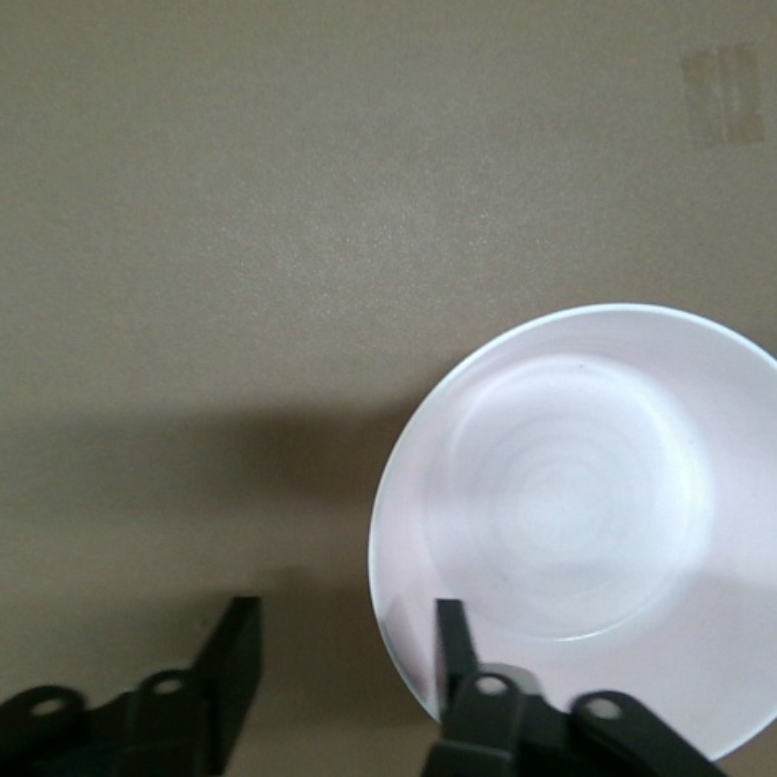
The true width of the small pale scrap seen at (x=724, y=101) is 0.8 inches.
